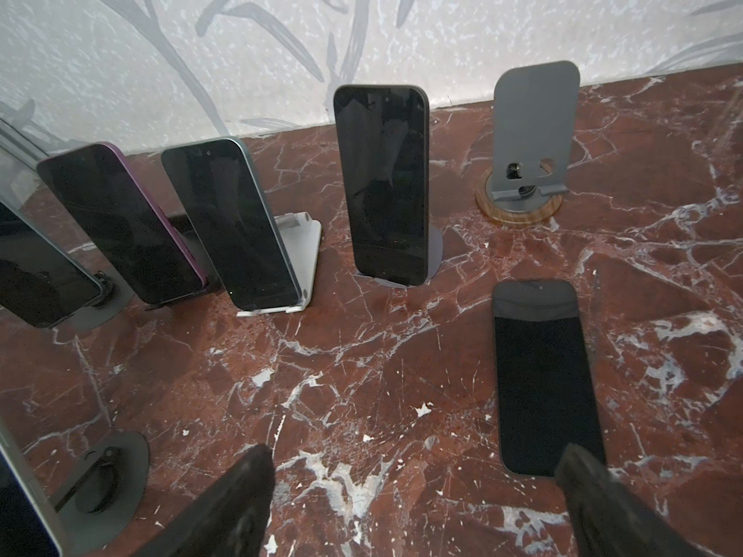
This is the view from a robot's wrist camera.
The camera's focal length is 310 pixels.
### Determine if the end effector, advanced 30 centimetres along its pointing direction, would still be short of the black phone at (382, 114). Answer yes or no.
no

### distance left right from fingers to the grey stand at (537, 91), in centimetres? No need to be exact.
That's 11 centimetres right.

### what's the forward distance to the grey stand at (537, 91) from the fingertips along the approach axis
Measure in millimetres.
233 millimetres more.

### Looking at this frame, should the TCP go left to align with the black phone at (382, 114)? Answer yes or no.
yes

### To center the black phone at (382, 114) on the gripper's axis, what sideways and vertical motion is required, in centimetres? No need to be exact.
Move the gripper 2 centimetres left and 9 centimetres up.

